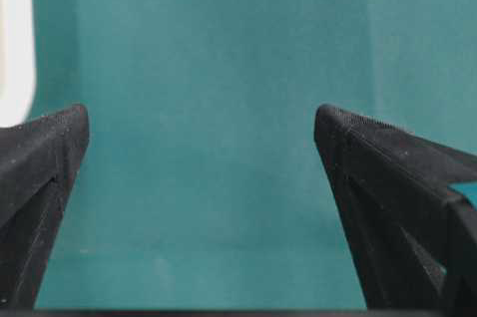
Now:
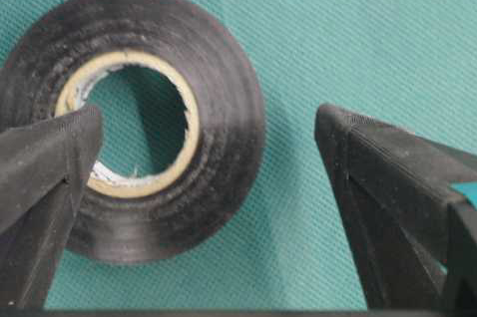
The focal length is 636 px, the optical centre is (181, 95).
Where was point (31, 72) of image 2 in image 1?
out of view
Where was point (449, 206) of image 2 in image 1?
on the gripper
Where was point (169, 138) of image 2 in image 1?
out of view
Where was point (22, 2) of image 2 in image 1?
out of view
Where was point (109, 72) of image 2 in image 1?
out of view
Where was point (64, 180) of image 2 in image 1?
on the gripper
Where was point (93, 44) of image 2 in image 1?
out of view
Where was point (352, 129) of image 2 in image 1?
on the gripper
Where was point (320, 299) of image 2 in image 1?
out of view
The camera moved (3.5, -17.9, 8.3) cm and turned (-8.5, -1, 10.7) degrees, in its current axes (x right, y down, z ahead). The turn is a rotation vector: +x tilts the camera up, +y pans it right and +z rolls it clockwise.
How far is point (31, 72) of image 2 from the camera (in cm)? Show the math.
Same point in image 1: out of view, so can't triangulate
Estimated depth ≈ 16.0 cm
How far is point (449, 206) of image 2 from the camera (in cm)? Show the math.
Same point in image 1: it moves with the camera, so can't triangulate
Estimated depth ≈ 9.1 cm
